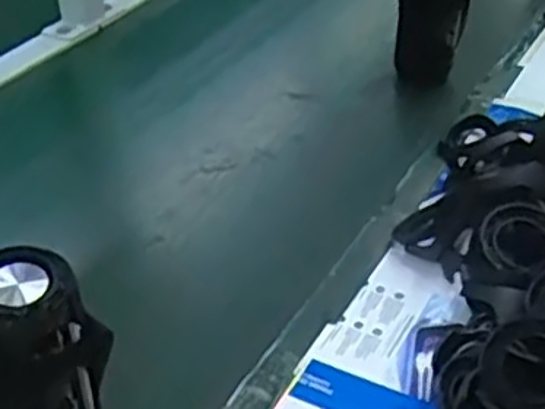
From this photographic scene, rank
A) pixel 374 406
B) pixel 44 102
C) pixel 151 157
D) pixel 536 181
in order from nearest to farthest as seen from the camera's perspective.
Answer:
pixel 374 406 < pixel 536 181 < pixel 151 157 < pixel 44 102

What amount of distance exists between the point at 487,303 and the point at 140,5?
2.474 feet

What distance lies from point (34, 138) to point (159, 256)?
41.1 centimetres

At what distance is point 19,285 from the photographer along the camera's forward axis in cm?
52.2

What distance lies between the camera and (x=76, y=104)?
1197 millimetres

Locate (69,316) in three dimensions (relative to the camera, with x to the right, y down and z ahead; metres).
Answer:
(-0.118, 0.065, 0.530)

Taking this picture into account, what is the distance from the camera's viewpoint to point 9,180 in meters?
1.098

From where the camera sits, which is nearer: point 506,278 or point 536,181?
point 506,278

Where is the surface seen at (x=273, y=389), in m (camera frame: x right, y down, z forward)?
(0.001, 0.128, 0.627)

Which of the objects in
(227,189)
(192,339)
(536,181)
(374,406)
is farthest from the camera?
(227,189)

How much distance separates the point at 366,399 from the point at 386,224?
0.192 metres

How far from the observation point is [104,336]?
56.5 centimetres

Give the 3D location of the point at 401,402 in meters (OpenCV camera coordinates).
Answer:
(0.086, 0.132, 0.600)

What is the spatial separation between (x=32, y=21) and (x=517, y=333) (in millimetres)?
1062

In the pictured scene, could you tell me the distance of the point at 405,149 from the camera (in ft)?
3.080

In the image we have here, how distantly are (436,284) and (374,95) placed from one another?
1.090 ft

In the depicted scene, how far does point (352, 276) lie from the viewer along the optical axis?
70.2 cm

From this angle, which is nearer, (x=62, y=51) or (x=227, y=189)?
(x=227, y=189)

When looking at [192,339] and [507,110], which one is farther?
[507,110]

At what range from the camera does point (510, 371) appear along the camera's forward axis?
0.547 metres

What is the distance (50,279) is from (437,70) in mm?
589

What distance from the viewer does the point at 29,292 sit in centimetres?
52.3

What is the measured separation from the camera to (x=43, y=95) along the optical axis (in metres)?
1.156
